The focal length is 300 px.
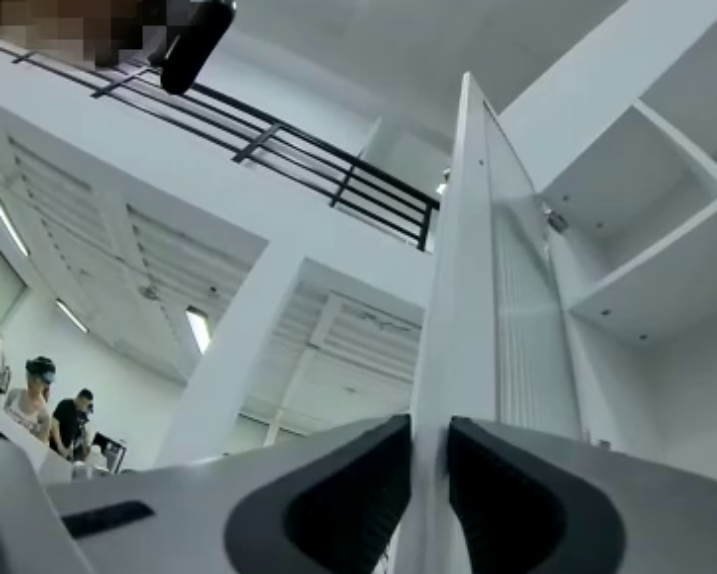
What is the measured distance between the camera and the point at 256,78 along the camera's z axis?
11.537 ft

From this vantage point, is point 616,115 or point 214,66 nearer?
point 616,115

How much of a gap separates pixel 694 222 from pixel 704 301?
0.606 ft

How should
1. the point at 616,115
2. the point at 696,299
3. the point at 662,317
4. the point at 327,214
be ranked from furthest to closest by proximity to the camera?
1. the point at 327,214
2. the point at 616,115
3. the point at 662,317
4. the point at 696,299

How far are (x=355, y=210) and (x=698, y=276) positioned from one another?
7.949 ft

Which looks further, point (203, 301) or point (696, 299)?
point (203, 301)

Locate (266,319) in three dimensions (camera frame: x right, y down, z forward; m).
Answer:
(-0.450, 0.158, 1.472)

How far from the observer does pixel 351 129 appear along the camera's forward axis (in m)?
3.58

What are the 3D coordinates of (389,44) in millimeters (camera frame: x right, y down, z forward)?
(271, -3345, 3448)

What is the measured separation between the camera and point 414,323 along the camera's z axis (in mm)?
1956

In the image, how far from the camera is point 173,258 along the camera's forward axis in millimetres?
2716

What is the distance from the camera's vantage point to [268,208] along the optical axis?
71.25 inches

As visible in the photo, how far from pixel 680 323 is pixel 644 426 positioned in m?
0.18

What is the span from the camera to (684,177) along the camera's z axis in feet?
1.21

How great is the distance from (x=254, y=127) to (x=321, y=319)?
69.10 inches

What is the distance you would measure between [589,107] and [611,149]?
0.72 meters

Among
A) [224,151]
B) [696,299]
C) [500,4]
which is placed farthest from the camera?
[500,4]

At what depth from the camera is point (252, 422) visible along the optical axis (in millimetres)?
6067

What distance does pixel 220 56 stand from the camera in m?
3.52

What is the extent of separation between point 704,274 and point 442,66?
4542 millimetres

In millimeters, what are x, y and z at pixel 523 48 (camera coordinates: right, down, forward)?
(2117, -3357, 3026)

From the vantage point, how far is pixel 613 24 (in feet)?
2.61

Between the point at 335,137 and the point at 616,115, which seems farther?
the point at 335,137
